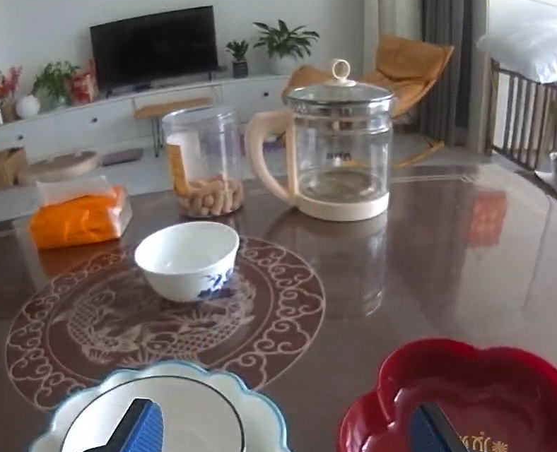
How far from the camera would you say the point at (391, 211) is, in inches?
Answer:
25.3 in
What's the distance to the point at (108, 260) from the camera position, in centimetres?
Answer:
55.8 cm
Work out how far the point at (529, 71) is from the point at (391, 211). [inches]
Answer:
56.4 in
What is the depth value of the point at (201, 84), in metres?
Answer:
2.806 m
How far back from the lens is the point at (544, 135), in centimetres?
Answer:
202.3 cm
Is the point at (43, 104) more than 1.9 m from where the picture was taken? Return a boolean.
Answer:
true
